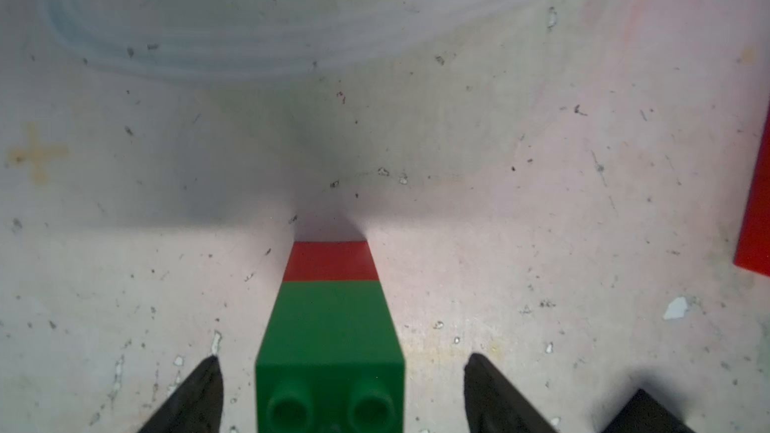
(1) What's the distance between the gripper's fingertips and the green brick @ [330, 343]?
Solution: Something like 24 millimetres.
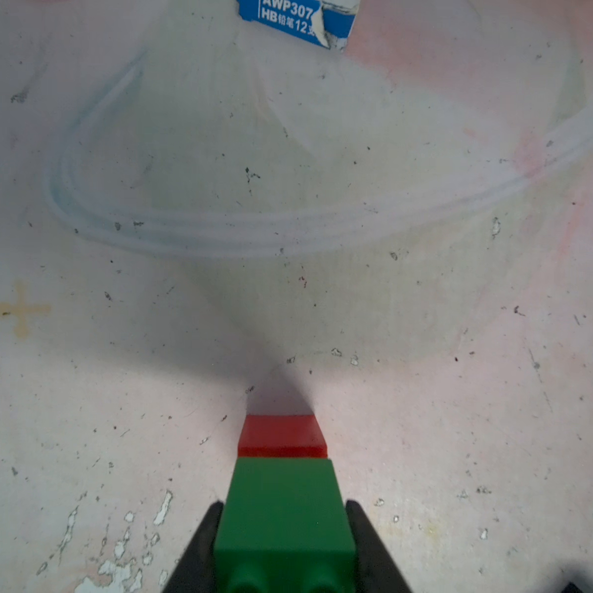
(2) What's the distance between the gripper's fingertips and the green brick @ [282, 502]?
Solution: Something like 15 millimetres.
